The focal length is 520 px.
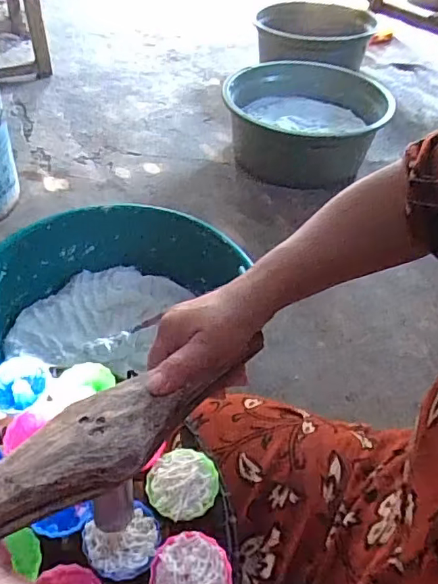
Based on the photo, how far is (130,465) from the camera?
1.135ft

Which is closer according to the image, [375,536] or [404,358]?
[375,536]

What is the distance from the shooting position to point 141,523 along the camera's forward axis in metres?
0.443

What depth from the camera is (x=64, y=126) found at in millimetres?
1490

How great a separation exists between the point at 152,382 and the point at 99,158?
1.122m

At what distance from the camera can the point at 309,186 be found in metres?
1.323

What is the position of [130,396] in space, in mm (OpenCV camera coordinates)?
(-64, 75, 378)

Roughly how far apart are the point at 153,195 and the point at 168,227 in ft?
1.174

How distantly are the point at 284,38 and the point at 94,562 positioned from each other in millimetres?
1500

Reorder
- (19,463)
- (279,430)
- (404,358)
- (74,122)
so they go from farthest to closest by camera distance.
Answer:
1. (74,122)
2. (404,358)
3. (279,430)
4. (19,463)

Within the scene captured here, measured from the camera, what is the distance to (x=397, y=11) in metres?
1.804

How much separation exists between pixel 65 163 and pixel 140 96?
410 mm

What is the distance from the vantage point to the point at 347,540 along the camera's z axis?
1.515 feet

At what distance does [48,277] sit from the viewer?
91.5 cm

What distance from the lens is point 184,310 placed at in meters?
0.412

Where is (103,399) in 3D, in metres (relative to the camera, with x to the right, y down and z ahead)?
(-0.083, 0.077, 0.375)

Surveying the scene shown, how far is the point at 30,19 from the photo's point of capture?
167.6 cm

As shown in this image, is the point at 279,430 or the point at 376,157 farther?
the point at 376,157

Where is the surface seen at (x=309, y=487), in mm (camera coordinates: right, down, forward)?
(83, 181, 503)

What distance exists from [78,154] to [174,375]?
1166 mm

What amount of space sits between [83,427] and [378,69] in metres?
1.786

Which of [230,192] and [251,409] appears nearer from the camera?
[251,409]

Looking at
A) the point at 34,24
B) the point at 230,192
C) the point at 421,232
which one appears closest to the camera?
the point at 421,232
